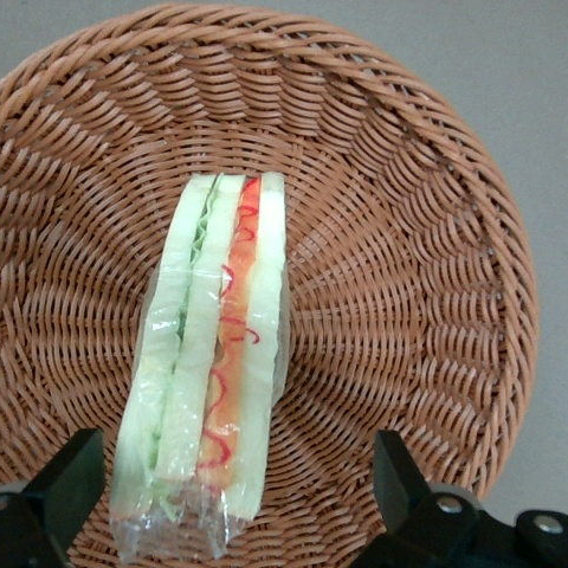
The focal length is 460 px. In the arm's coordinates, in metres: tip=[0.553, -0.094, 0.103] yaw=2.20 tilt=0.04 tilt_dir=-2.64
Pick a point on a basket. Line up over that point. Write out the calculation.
Basket: pixel (415, 273)
Going straight down, the gripper lands at: (242, 437)
Error right in the picture ≈ 0.088 m
Error up in the picture ≈ 0.050 m
Picture right, in the arm's axes = (cos(yaw), sin(yaw)) = (cos(2.20), sin(2.20)) = (-0.589, 0.808)
Picture up, in the arm's axes = (-sin(yaw), cos(yaw)) = (-0.808, -0.589)
Move = error right * picture right + error up * picture up = 0.088 * (-0.589, 0.808) + 0.050 * (-0.808, -0.589) = (-0.092, 0.042) m
Goal = tip + move = (0.553, -0.094) + (-0.092, 0.042) = (0.461, -0.052) m
Length of the move = sqrt((-0.092)^2 + 0.042^2) = 0.101 m
Already lined up (within 0.02 m)? 0.101 >= 0.02, so no
